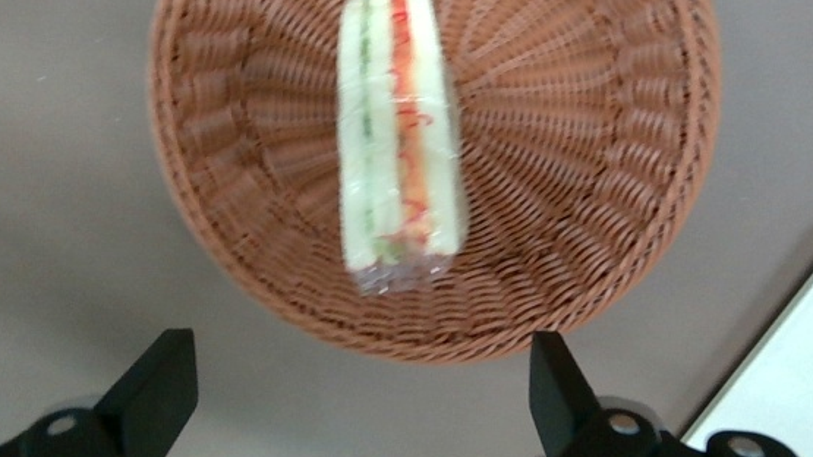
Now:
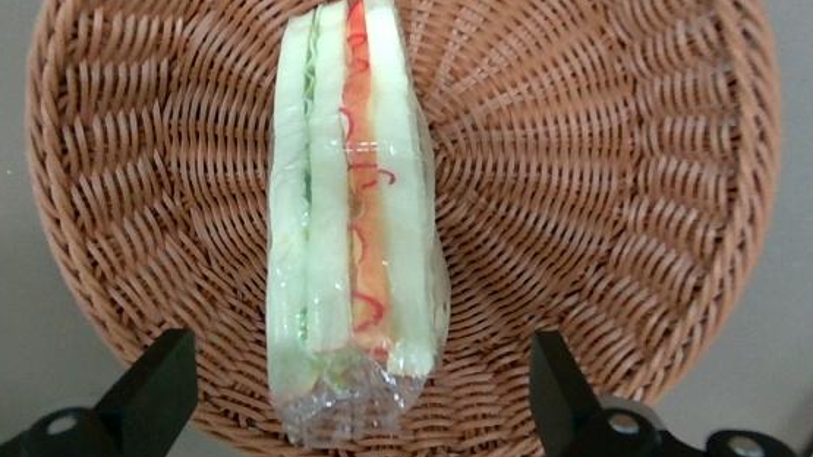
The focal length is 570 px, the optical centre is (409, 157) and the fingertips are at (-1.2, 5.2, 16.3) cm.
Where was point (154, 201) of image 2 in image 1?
[236, 142]
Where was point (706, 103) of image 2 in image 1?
[667, 68]
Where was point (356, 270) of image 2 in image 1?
[405, 183]
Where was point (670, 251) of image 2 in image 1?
[638, 183]
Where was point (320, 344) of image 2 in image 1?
[380, 232]
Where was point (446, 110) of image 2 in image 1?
[466, 72]
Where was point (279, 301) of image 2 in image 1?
[352, 203]
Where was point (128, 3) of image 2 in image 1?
out of view
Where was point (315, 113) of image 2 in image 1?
[371, 73]
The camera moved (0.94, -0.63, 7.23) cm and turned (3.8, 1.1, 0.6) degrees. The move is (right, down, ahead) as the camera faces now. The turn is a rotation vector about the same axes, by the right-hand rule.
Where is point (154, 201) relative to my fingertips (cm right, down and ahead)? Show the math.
Same point in image 1: (236, 142)
Lens distortion: small
Without the rotation = (236, 142) rotated by (-3.8, -1.1, -0.6) degrees = (224, 182)
Parallax in x = 224 − 154 = 70 px
Pixels from centre = 224 − 409 = -185 px
Depth = (focal length × move right − pixels from centre × move ahead) ÷ parallax = (570 × 0.94 − (-185) × 7.23) ÷ 70 = (535.8 − (-1337.55)) ÷ 70 = 1873.35 ÷ 70 = 26.8 cm
Right of the camera = (x − centre x) × depth ÷ focal length = (154 − 409) × 26.8 ÷ 570 = -12.0 cm
Down from the camera = (y − centre y) × depth ÷ focal length = (201 − 157) × 26.8 ÷ 570 = 2.1 cm
From the fingertips = (right, down, depth) − fingertips = (-12.0, 2.1, 26.8) − (-1.2, 5.2, 16.3) = (-10.8, -3.1, 10.5) cm
Between the fingers? no
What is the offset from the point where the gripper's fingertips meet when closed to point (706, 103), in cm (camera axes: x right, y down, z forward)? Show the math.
Same point in image 1: (667, 68)
Lens distortion: small
Without the rotation = (667, 68) rotated by (-3.8, -1.1, -0.6) degrees = (651, 104)
Parallax in x = 651 − 706 = -55 px
Pixels from centre = 651 − 409 = 242 px
Depth = (focal length × move right − pixels from centre × move ahead) ÷ parallax = (570 × 0.94 − 242 × 7.23) ÷ (-55) = (535.8 − 1749.66) ÷ (-55) = -1213.86 ÷ (-55) = 22.1 cm
Right of the camera = (x − centre x) × depth ÷ focal length = (706 − 409) × 22.1 ÷ 570 = 11.5 cm
Down from the camera = (y − centre y) × depth ÷ focal length = (103 − 157) × 22.1 ÷ 570 = -2.1 cm
From the fingertips = (right, down, depth) − fingertips = (11.5, -2.1, 22.1) − (-1.2, 5.2, 16.3) = (12.7, -7.3, 5.8) cm
Between the fingers? no
